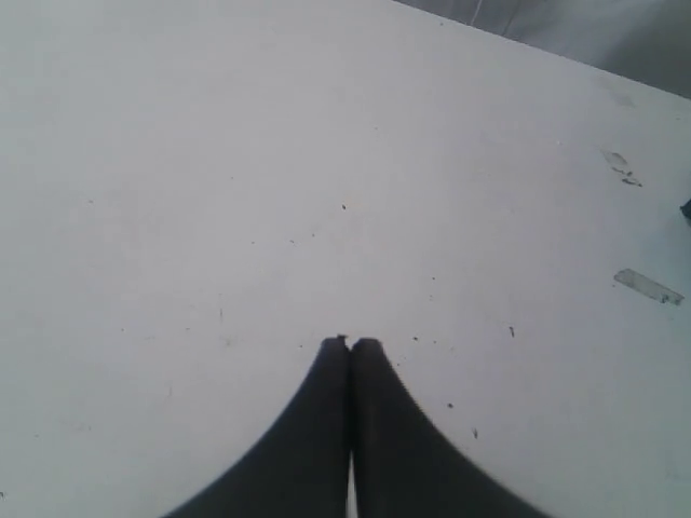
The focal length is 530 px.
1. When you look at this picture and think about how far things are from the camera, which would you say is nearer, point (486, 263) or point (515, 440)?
point (515, 440)
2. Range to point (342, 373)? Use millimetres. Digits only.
97
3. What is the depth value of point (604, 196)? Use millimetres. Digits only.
468
